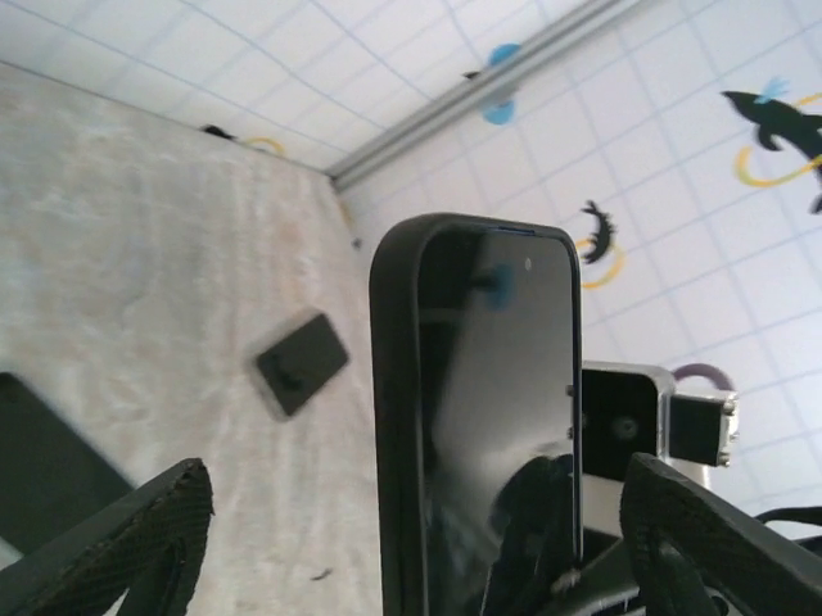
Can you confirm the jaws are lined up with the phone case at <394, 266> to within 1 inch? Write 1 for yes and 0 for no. 0
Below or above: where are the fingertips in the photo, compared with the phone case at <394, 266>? below
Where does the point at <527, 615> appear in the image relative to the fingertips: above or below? below
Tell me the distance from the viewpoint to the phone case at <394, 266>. about 3.4 inches
